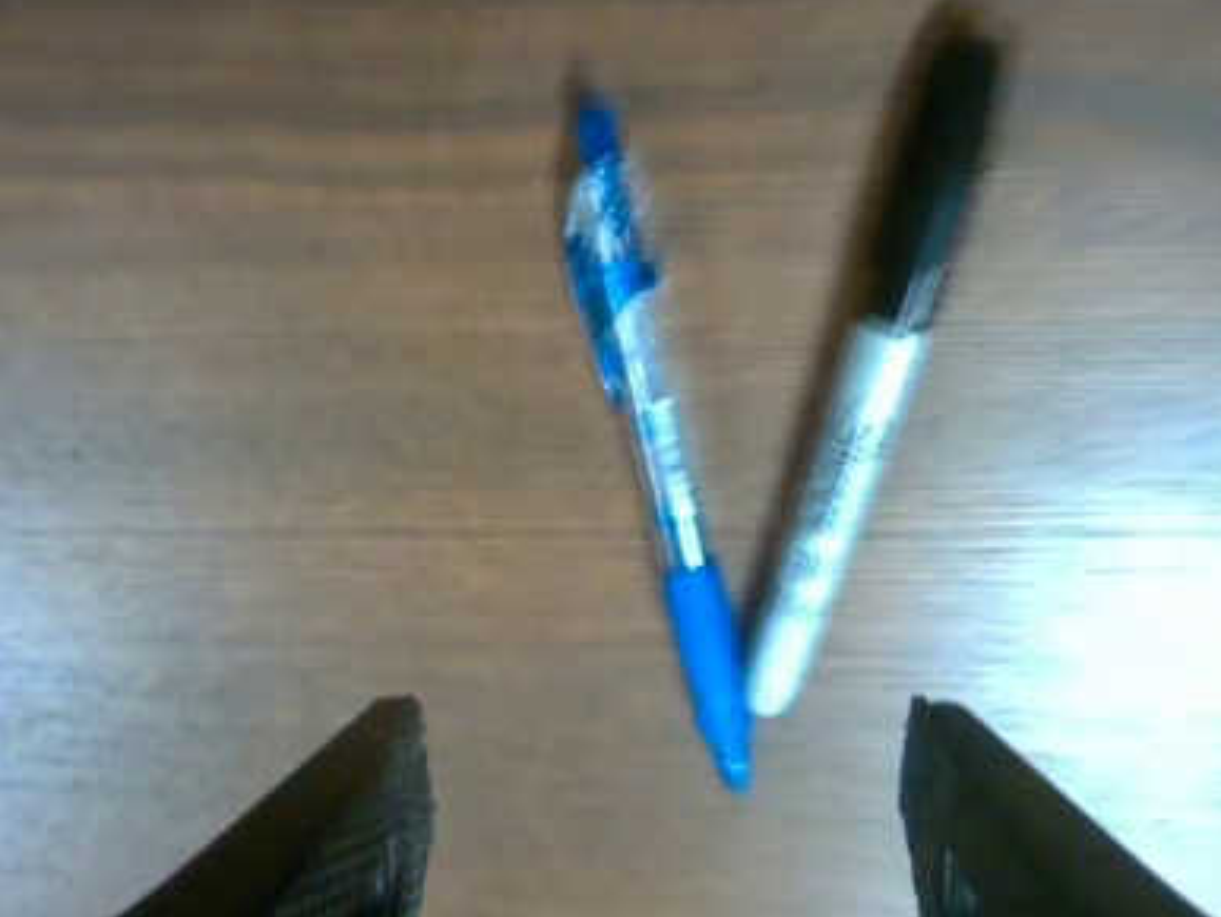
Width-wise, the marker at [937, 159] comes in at 14 mm.
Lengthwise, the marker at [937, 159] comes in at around 136 mm.
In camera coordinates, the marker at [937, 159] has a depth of 171 mm.
